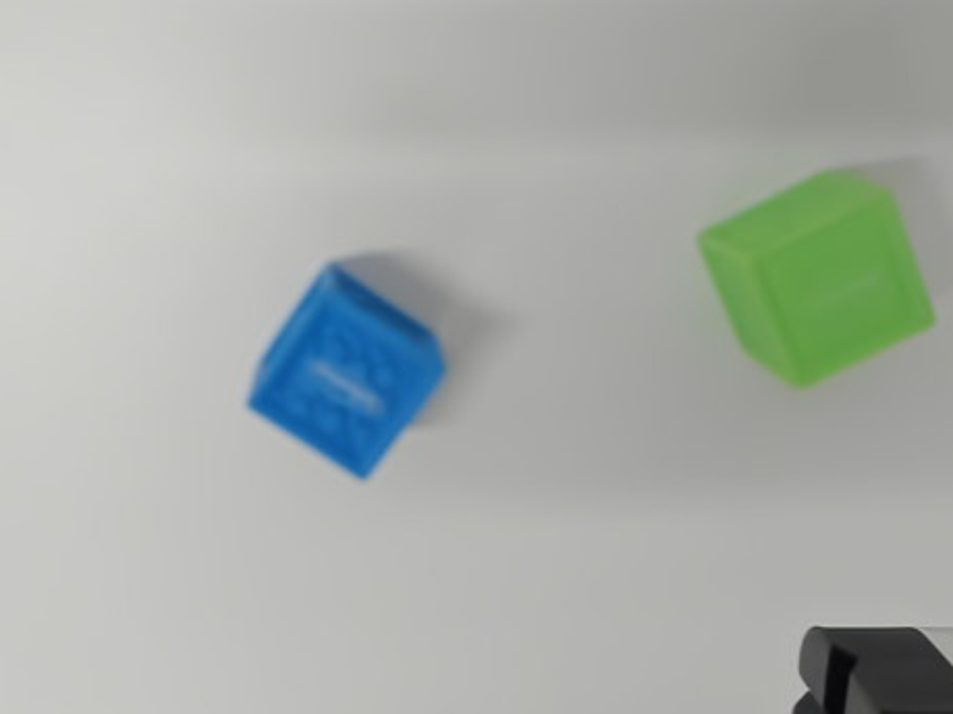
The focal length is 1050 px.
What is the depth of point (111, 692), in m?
0.468
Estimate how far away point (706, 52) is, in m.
0.400
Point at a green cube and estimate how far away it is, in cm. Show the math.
Pixel: (817, 277)
Opposite edges: (732, 319), (906, 235)
Span in pixels = √((906 - 732)² + (319 - 235)²) = 193 px
Actual span ≈ 6.8 cm
Depth = focal length · actual span / span in pixels = 1050 · 6.8 / 193 = 37.0 cm
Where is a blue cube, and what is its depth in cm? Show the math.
Pixel: (351, 368)
Opposite edges: (303, 438), (394, 307)
Span in pixels = √((394 - 303)² + (438 - 307)²) = 160 px
Actual span ≈ 6.2 cm
Depth = focal length · actual span / span in pixels = 1050 · 6.2 / 160 = 40.7 cm
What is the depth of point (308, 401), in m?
0.383
